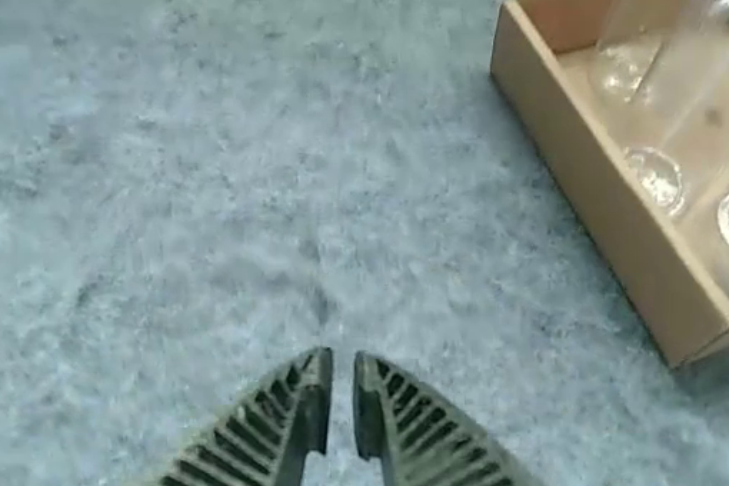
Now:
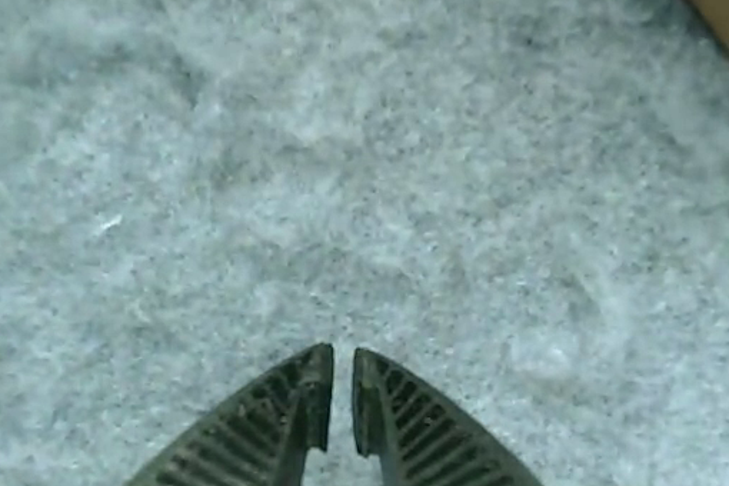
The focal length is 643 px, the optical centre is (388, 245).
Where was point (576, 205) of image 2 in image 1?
[563, 440]
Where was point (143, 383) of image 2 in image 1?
out of view
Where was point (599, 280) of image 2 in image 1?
out of view
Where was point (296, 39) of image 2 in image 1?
[398, 295]
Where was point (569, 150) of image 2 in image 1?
[562, 403]
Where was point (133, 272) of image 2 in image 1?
hidden
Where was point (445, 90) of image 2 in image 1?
[486, 347]
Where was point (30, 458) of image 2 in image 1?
out of view
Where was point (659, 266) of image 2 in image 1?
out of view
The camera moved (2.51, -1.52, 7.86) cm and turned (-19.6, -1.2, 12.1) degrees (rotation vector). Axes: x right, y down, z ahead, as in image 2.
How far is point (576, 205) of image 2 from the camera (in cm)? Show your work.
Same point in image 1: (563, 440)
Lens distortion: small
Without the rotation = (563, 440) rotated by (19.6, 1.2, -12.1) degrees = (585, 176)
Disparity in y = 176 - 205 = -29 px
Pixels from centre = 176 - 245 = -69 px
Depth = (focal length · move down - pixels from centre · move ahead) / disparity = (643 · (-1.52) - (-69) · 7.86) / (-29) = (-977.36 - (-542.34)) / (-29) = -435.02 / (-29) = 15.0 cm
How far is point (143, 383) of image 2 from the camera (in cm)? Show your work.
Same point in image 1: out of view, so can't triangulate
Depth by eye ≈ 14.1 cm
